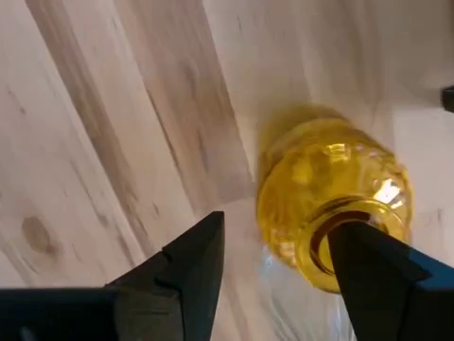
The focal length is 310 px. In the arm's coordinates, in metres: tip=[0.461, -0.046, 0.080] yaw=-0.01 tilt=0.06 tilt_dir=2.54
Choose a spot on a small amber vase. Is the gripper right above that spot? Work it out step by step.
Small amber vase: at (332, 213)
Where the gripper would land: (272, 157)
Gap right in the picture ≈ 0.018 m
Gap up in the picture ≈ 0.006 m, after correcting for the viewing angle (in raw pixels, the point is below the landing spot)
Picture right, in the arm's axes = (cos(yaw), sin(yaw)) = (cos(-0.01), sin(-0.01)) = (1.000, -0.010)
Picture up, in the arm's axes = (-sin(yaw), cos(yaw)) = (0.010, 1.000)
Move = gap right * picture right + gap up * picture up = 0.018 * (1.000, -0.010) + 0.006 * (0.010, 1.000) = (0.018, 0.006) m
Goal = tip + move = (0.461, -0.046) + (0.018, 0.006) = (0.479, -0.040) m
Length of the move = sqrt(0.018^2 + 0.006^2) = 0.019 m
Lined up (within 0.02 m)? 0.019 < 0.02, so yes
